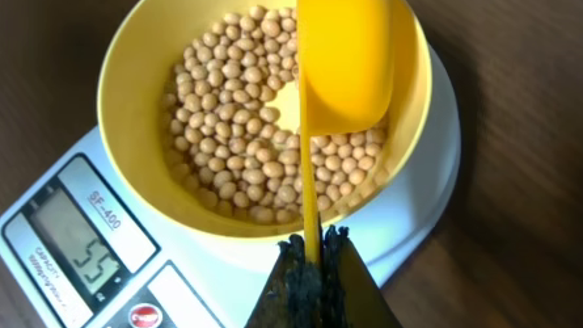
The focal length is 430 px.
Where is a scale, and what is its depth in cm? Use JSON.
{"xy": [142, 291], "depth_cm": 18.7}
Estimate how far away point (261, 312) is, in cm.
7.1
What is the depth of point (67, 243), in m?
0.199
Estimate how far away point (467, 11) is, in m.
0.251
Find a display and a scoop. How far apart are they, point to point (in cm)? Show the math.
Display: pixel (63, 225), depth ≈ 20.1 cm
Scoop: pixel (345, 76), depth ≈ 12.8 cm
Difference in the image plane ≈ 14.2 cm
Depth difference = 20.1 − 12.8 = 7.3 cm
Straight-line distance = √(difference in the image plane² + depth difference²) = √(14.2² + 7.3²) = 16.0 cm
